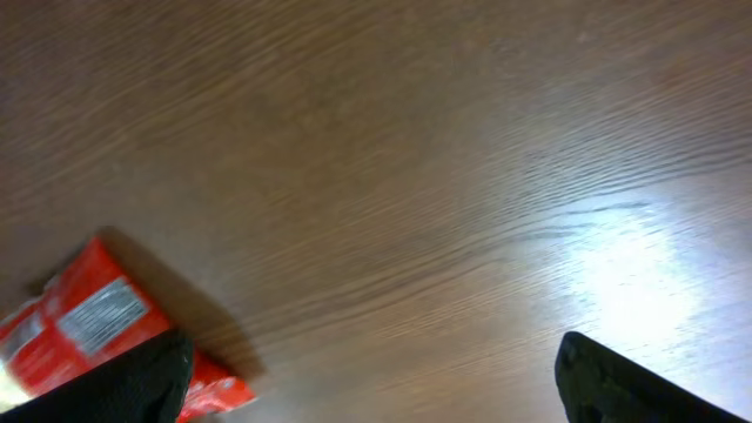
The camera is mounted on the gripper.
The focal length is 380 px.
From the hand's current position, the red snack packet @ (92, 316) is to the left.
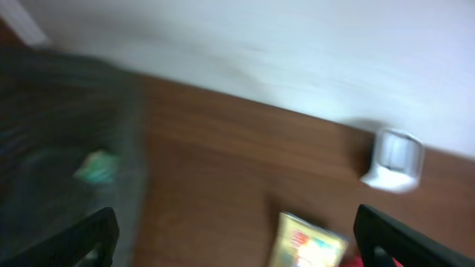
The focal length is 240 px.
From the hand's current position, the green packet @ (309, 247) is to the right.
